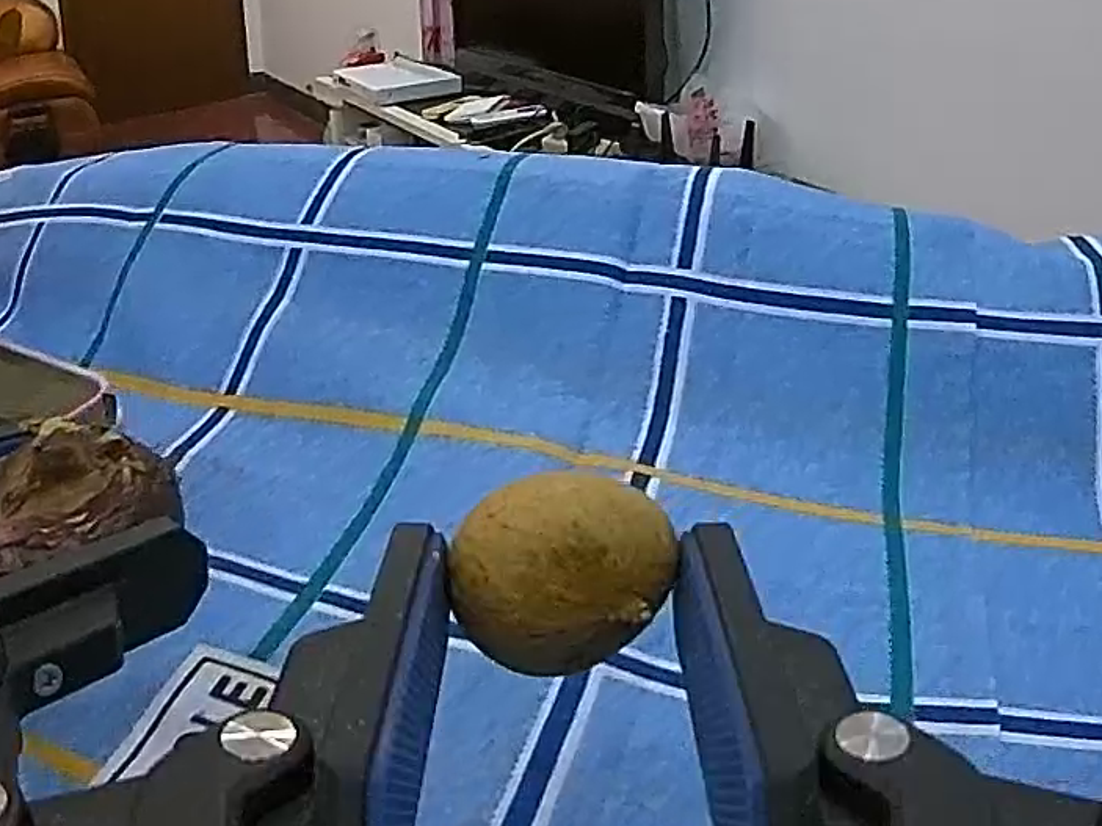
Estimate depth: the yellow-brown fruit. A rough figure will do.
109 mm
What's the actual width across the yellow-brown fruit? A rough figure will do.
28 mm
